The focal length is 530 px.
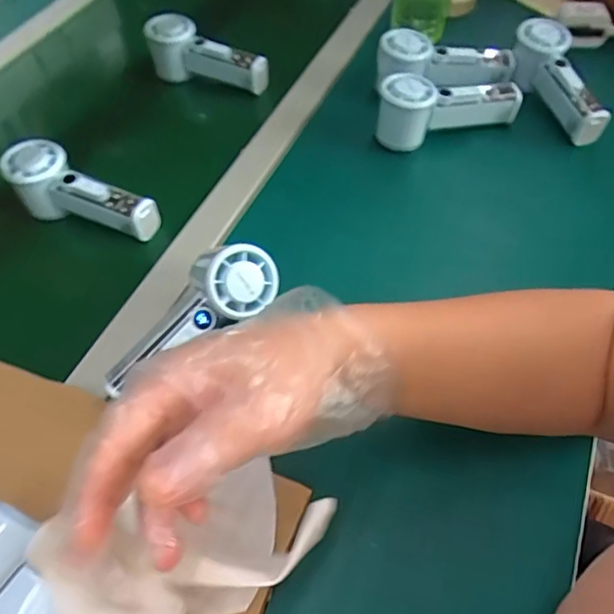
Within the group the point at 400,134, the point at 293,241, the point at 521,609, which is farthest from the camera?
the point at 293,241

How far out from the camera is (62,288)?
22.10 inches

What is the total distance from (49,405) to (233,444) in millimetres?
235

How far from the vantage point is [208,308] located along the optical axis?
0.400m

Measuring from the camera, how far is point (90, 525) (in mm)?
210

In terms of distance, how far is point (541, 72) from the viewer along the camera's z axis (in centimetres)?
56.7

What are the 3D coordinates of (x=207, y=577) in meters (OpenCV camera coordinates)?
(-0.051, 0.140, 0.274)

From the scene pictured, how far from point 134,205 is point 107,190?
0.028 meters

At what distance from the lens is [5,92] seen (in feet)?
3.022

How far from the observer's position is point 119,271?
0.543 metres

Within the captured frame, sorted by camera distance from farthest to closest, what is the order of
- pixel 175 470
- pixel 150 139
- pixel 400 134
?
pixel 150 139
pixel 400 134
pixel 175 470

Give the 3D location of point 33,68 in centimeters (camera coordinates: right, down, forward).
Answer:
(-47.2, -41.0, 93.0)

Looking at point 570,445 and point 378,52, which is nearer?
point 570,445

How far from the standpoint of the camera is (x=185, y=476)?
0.669 feet

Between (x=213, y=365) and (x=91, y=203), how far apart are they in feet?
1.111

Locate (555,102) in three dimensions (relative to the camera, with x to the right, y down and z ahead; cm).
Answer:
(26.6, -21.9, 56.8)

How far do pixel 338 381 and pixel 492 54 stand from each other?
0.501 m

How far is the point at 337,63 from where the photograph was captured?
0.866 meters

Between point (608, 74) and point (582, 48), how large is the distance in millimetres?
115

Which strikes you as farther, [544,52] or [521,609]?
[544,52]

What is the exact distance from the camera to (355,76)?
597 mm

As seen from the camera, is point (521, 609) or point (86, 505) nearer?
point (86, 505)

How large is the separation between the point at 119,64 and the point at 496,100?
0.895 metres
